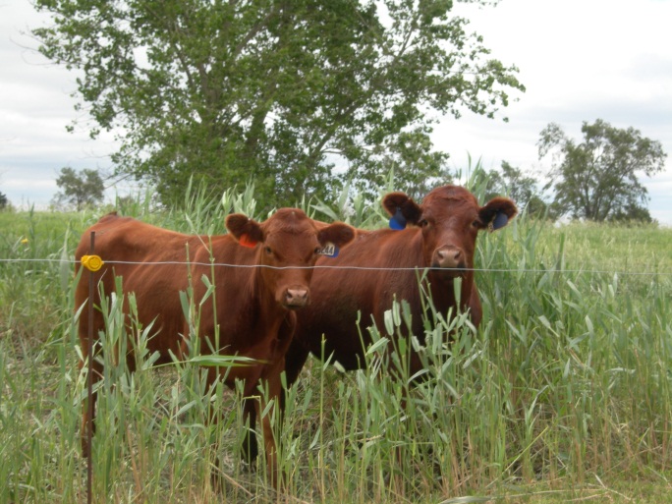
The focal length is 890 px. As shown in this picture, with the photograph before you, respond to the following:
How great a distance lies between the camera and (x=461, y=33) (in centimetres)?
2505

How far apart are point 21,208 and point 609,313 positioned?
1430cm

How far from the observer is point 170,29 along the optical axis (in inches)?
909

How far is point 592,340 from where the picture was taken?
530 centimetres

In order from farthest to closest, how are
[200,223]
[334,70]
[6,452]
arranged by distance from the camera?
[334,70] > [200,223] > [6,452]

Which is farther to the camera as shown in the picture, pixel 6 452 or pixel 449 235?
pixel 449 235

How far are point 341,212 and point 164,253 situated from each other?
1722 mm

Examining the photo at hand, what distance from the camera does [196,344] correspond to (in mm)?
4273

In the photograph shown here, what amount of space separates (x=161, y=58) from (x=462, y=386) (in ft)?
62.9

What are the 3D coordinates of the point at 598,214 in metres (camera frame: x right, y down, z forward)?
(14.89, -2.11, 50.47)

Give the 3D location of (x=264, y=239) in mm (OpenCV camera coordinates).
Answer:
(-441, -79, 5512)

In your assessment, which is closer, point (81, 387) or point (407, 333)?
point (81, 387)

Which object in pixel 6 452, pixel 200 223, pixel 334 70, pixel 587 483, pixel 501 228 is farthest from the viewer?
pixel 334 70

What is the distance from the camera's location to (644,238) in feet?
65.4

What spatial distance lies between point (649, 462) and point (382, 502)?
1760mm

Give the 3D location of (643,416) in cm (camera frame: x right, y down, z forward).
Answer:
(188, 100, 545)

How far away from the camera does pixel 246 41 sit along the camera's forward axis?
23719 millimetres

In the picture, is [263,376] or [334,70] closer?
[263,376]

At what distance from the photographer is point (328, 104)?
80.0 ft

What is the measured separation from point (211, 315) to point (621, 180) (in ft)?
162

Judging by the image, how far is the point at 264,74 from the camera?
74.2 ft

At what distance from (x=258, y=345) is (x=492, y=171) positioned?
2469 millimetres

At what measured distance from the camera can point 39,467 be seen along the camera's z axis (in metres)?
4.06
